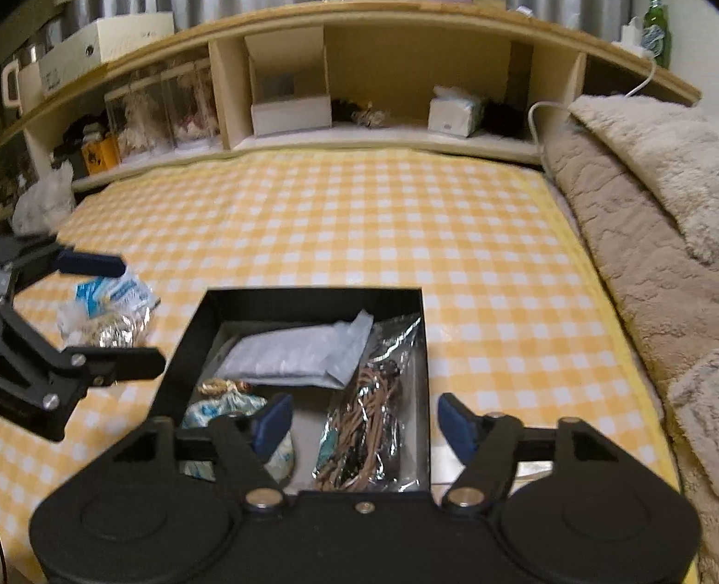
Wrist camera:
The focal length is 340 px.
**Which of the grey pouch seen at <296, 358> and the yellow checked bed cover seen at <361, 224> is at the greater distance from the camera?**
The yellow checked bed cover

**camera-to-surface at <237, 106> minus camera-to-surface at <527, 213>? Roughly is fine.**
15 cm

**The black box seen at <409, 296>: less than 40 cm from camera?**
Yes

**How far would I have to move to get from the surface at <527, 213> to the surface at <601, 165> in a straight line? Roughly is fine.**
16 cm

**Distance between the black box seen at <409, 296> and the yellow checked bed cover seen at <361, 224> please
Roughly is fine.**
21 cm

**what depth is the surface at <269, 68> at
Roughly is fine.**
66 cm

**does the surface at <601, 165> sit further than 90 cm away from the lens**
No

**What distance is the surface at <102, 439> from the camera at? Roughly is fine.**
25 cm

